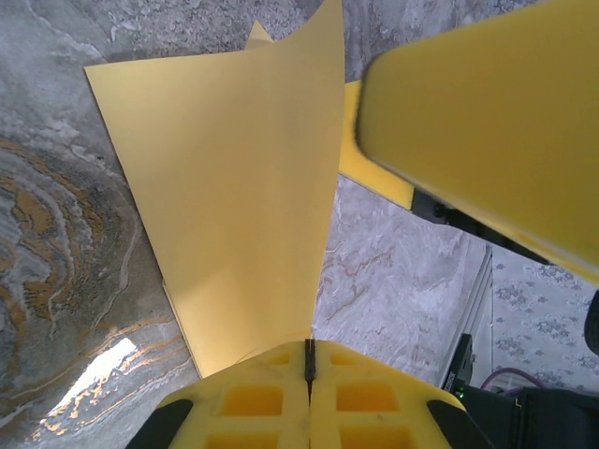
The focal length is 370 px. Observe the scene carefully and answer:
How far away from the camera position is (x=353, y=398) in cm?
7.0

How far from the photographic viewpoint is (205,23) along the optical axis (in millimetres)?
113

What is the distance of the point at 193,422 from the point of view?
56mm

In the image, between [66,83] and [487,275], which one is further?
[487,275]

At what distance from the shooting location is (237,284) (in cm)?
12.6

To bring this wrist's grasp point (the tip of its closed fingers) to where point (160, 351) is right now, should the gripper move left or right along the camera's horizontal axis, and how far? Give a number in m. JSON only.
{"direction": "left", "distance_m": 0.043}

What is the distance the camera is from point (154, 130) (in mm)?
101

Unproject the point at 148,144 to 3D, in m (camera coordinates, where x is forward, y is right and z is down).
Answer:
(0.100, -0.042, -0.022)

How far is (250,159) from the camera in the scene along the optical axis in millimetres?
127

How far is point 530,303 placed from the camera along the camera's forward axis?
2.082 feet

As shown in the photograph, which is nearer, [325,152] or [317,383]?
[317,383]

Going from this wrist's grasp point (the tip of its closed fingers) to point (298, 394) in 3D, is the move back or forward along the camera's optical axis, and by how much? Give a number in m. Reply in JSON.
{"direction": "back", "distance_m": 0.029}

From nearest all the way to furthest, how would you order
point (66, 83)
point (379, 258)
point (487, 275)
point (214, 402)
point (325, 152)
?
point (214, 402), point (66, 83), point (325, 152), point (379, 258), point (487, 275)

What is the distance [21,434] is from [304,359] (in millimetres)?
64

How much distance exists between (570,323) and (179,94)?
0.726 metres

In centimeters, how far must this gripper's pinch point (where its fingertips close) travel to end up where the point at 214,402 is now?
3.6

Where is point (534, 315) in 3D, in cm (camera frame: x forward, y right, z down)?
(63.8, 40.5, 15.9)

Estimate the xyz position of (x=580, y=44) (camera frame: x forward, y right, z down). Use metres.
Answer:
(0.039, 0.030, -0.019)

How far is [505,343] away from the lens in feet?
2.260

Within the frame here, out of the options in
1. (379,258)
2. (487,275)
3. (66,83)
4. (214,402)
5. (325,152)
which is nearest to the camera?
(214,402)

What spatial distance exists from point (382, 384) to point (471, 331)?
0.513m

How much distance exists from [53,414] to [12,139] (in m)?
0.063

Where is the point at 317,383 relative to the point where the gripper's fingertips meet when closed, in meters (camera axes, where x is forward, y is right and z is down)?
(-0.026, 0.001, -0.006)

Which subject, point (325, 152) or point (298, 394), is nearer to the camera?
point (298, 394)

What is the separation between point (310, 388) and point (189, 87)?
8.9 centimetres

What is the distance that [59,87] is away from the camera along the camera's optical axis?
3.21 inches

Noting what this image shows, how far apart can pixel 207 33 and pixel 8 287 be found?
0.289ft
